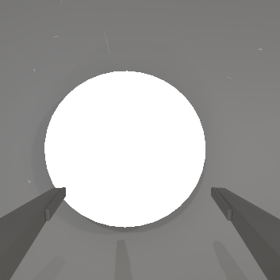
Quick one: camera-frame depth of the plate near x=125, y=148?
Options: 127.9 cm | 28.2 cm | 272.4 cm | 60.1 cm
28.2 cm
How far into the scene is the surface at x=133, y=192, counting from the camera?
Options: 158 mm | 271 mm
271 mm
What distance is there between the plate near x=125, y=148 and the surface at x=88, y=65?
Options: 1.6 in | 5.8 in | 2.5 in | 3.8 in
3.8 in
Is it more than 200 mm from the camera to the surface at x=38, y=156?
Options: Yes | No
Yes
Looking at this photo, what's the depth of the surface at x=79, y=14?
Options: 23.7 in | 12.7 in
12.7 in
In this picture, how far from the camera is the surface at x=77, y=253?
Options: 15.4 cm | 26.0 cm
26.0 cm
